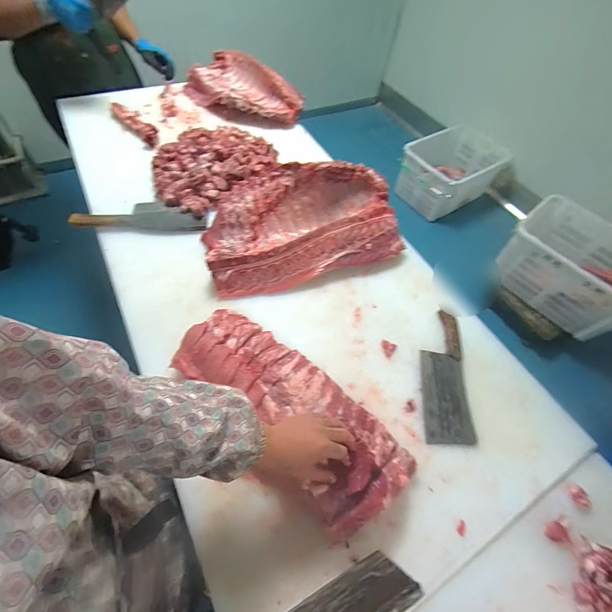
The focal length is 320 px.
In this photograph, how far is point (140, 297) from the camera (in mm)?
840

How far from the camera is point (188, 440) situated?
385 millimetres

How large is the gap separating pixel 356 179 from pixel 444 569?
3.042ft

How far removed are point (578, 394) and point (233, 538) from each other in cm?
194.1

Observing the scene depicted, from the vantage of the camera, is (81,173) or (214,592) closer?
(214,592)

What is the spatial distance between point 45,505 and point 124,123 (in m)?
1.451

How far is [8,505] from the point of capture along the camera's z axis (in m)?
0.208

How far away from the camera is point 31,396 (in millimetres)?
267

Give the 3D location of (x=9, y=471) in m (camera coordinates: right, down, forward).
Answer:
(-0.196, 0.109, 0.212)

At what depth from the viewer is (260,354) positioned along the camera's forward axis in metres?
0.671

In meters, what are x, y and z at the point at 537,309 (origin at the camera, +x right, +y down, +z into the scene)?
(1.228, 0.018, 1.695)

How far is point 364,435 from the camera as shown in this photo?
0.608 m

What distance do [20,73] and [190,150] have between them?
1436mm

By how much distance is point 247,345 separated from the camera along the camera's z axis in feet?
2.220

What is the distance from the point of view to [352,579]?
492 millimetres

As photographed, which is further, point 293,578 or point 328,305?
point 328,305

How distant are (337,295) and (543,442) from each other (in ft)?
1.811

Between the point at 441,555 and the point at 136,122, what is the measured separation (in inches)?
61.37

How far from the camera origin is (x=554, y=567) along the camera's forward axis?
0.574 m

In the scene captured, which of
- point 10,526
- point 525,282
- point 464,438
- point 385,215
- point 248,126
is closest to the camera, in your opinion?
point 10,526

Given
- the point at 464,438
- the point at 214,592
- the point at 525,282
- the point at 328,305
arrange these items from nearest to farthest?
the point at 214,592, the point at 464,438, the point at 328,305, the point at 525,282

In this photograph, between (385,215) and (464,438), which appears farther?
(385,215)

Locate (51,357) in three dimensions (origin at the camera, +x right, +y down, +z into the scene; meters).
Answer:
(-0.216, 0.043, 0.271)
